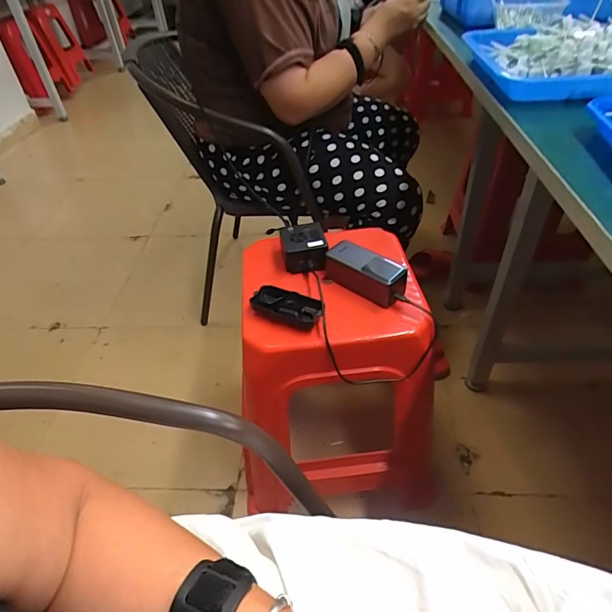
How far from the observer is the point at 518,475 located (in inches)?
38.77

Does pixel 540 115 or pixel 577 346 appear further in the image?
pixel 577 346

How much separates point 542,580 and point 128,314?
1.445 m

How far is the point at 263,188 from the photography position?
1.085 meters

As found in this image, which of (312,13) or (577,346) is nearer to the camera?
(312,13)

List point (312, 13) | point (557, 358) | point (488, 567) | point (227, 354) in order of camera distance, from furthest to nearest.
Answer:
point (227, 354) → point (557, 358) → point (312, 13) → point (488, 567)

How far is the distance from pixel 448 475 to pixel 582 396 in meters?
0.464

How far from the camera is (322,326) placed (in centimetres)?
65.6

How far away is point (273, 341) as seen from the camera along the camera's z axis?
0.665m

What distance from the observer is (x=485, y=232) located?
1.229 meters

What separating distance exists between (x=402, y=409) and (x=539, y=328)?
2.890ft

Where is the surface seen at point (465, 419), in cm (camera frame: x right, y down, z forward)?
(39.3, 27.8, 108.4)

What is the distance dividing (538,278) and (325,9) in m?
0.947

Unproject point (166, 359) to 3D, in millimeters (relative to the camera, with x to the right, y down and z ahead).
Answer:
(-450, 171, 1418)

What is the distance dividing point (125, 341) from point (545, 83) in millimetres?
1273

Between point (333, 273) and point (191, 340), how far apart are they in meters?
0.821

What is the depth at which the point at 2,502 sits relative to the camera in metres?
0.226

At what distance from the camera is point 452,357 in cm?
122.6

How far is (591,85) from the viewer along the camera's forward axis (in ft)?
1.821

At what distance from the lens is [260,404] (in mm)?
695

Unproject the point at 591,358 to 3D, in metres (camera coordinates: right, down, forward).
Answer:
(0.782, 0.144, 1.208)

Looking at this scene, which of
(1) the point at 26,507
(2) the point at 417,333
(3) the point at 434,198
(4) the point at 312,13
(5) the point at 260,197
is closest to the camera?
(1) the point at 26,507
